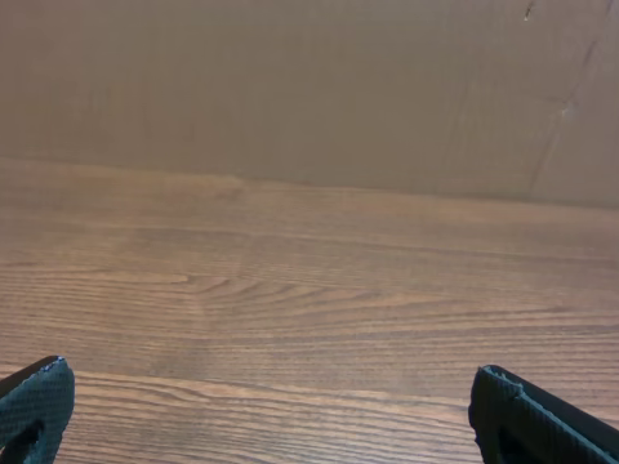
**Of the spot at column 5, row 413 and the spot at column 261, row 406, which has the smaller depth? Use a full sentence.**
Between the spot at column 5, row 413 and the spot at column 261, row 406, the one more in the foreground is the spot at column 5, row 413.

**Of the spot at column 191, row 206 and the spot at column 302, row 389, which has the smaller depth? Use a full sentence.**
Between the spot at column 191, row 206 and the spot at column 302, row 389, the one more in the foreground is the spot at column 302, row 389.

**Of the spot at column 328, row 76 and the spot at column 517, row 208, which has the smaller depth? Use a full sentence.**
Between the spot at column 328, row 76 and the spot at column 517, row 208, the one more in the foreground is the spot at column 328, row 76.

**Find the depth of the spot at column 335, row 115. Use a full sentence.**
In this image, the depth of the spot at column 335, row 115 is roughly 576 mm.

